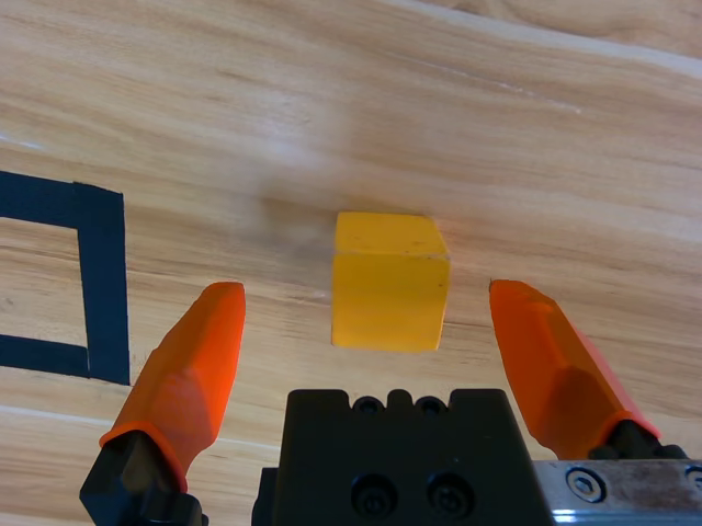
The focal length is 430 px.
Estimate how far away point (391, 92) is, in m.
0.155
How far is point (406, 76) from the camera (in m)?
0.152
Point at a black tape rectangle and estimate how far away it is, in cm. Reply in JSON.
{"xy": [104, 274], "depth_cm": 18.9}
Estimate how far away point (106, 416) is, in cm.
22.7
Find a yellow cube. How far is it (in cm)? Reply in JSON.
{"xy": [391, 282], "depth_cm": 14.3}
